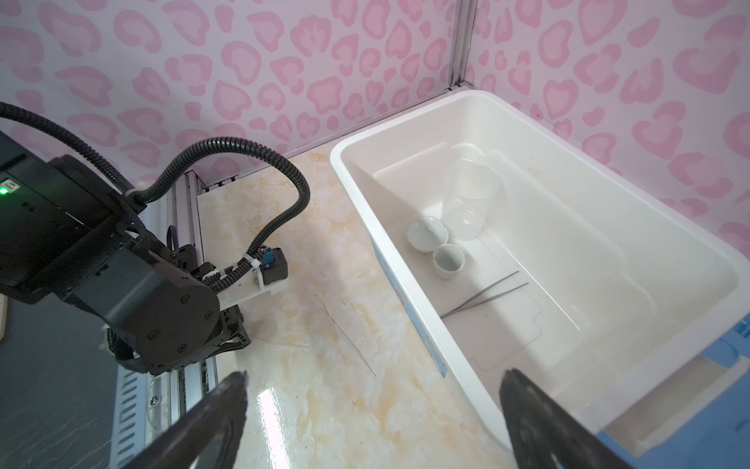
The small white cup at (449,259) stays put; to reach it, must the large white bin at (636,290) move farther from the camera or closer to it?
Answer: farther
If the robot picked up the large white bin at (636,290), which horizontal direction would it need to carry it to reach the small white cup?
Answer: left
